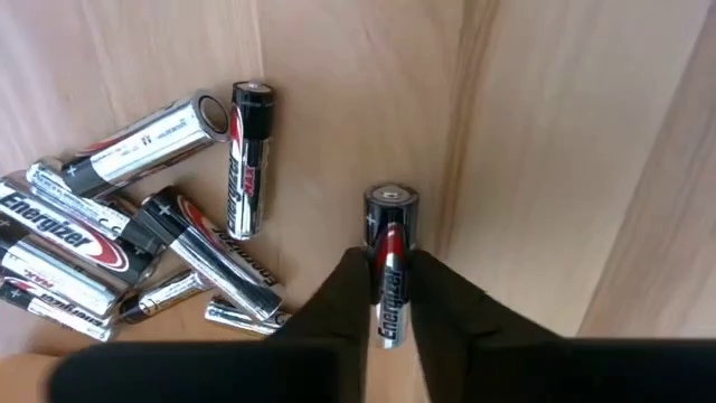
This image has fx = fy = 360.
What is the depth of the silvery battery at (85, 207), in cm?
9.9
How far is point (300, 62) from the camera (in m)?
0.084
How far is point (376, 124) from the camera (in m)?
0.087
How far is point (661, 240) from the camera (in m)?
0.088
